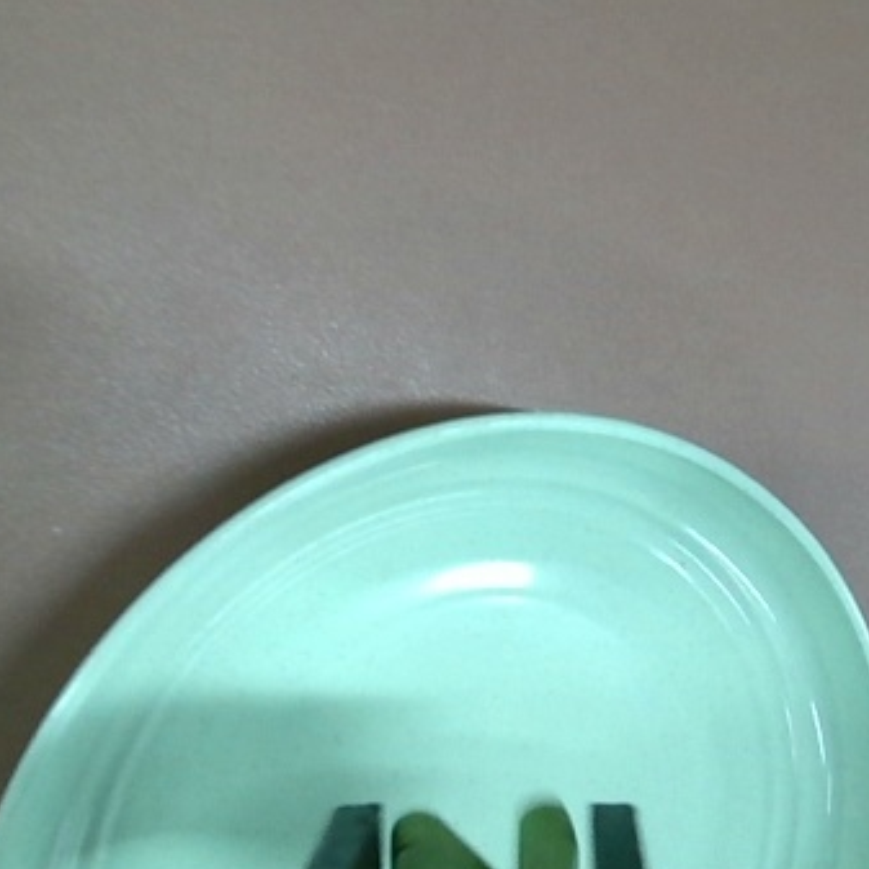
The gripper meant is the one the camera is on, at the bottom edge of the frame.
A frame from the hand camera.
The green plate near <493, 568> — how far ahead of the fingertips along the approach axis in inches? Number only.

1.7

Looking at the wrist camera feed, what's the up/down separation between the green plate near <493, 568> and the gripper's pointing line in inches?

up 1.6

